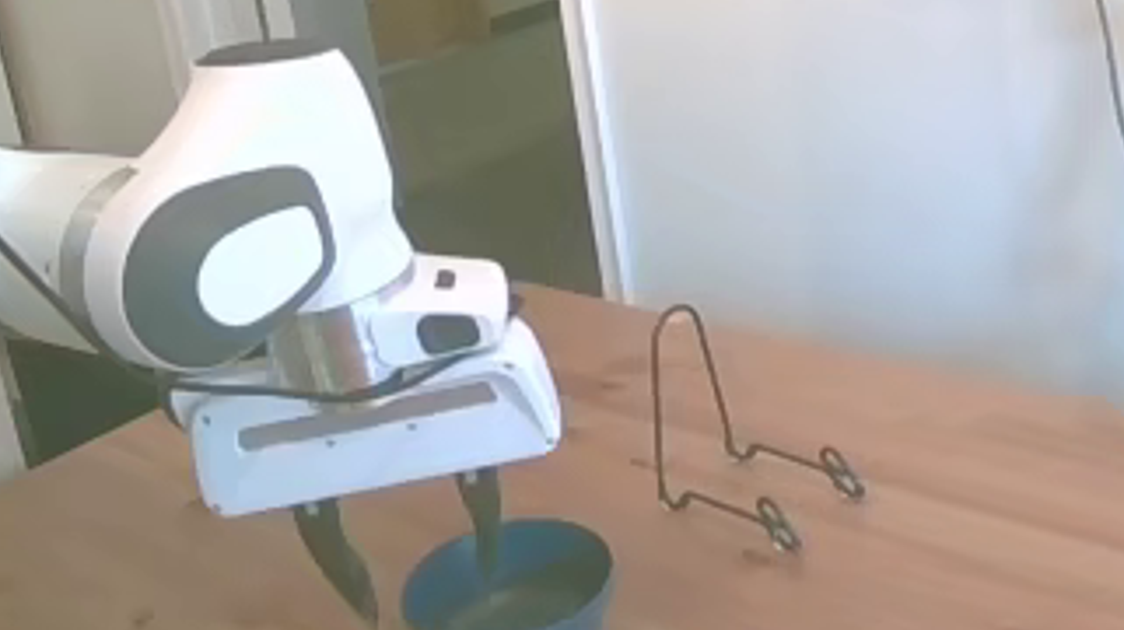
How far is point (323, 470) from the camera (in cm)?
75.2
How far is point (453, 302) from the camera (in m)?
0.718
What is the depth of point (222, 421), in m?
0.739
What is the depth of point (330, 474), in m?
0.753
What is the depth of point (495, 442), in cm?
75.3
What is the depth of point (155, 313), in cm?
59.9
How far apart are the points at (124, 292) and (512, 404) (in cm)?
22.8
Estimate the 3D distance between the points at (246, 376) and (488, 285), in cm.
13.9
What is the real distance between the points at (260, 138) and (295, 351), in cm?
12.2
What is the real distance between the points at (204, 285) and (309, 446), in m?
0.174
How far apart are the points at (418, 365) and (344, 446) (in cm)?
6.9
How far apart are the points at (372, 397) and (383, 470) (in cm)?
5.4
